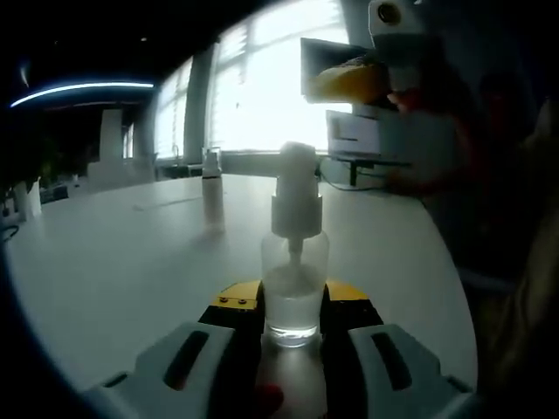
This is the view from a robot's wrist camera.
Give me the depth of the spot at column 257, row 92. Answer in cm. Answer: 152.8 centimeters, roughly.
Give me the depth of the spot at column 144, row 123. Answer in cm. Answer: 341.2 centimeters, roughly.
Give me the depth of the spot at column 319, row 305. Answer in cm. Answer: 8.4 centimeters, roughly.
Give me the depth of the spot at column 306, row 131. Answer in cm. Answer: 134.4 centimeters, roughly.
Give me the depth of the spot at column 305, row 277. Answer in cm. Answer: 7.4 centimeters, roughly.
